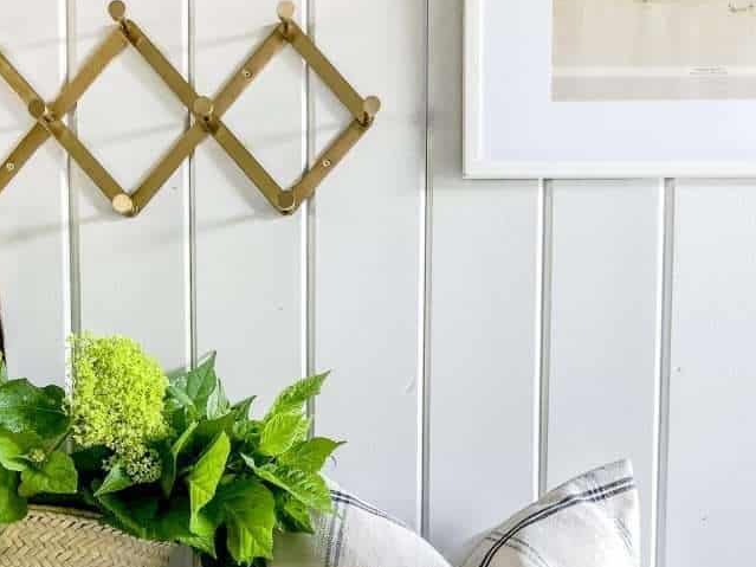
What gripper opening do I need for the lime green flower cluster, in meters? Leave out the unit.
0.11
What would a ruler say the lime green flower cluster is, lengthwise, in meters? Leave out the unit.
0.17
